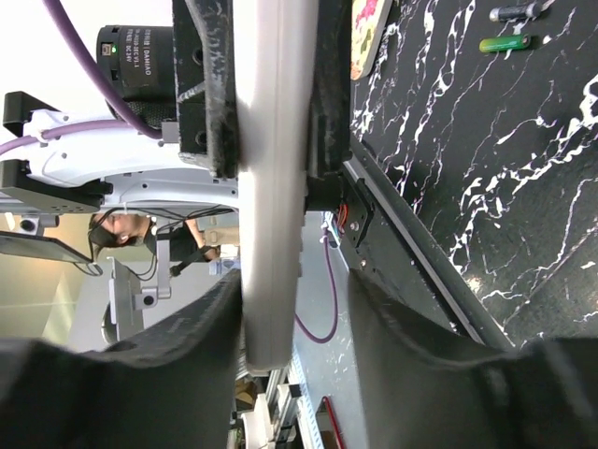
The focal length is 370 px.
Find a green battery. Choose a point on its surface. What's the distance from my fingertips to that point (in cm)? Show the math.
Where the fingertips would meet: at (298, 276), depth ≈ 14.9 cm
Green battery: at (518, 41), depth ≈ 27.6 cm
Ahead = object depth − fingertip depth = 27.6 − 14.9 = 12.7 cm
Right of the fingertips ≈ 16.6 cm
Down from the fingertips ≈ -16.2 cm
Total distance = √(ahead² + right² + down²) = √(12.7² + 16.6² + (-16.2)²) = 26.4 cm
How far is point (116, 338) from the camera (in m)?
0.665
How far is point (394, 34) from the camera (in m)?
0.454
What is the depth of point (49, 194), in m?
0.348
